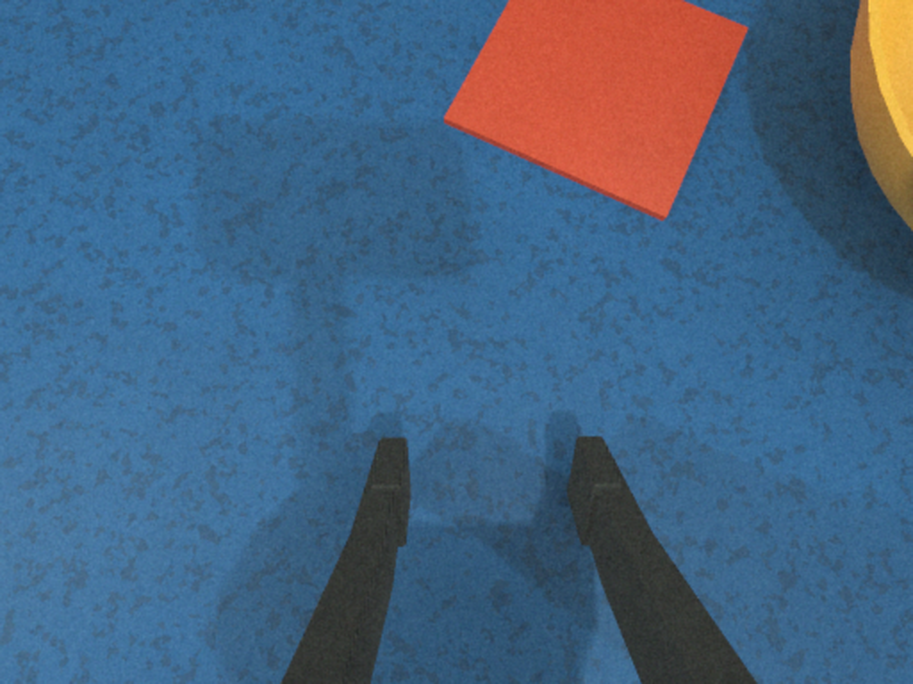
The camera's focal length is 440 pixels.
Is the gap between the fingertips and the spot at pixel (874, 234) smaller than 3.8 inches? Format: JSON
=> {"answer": false}
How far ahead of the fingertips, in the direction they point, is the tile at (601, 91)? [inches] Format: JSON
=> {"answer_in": 3.4}
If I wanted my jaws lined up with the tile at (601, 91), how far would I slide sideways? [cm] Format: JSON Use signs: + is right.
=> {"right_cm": 4.1}
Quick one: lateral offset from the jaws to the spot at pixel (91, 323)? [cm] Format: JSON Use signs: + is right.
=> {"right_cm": -12.3}
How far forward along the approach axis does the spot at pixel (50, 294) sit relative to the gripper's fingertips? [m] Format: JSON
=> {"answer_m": 0.040}
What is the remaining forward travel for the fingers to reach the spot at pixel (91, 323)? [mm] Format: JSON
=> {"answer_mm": 34}
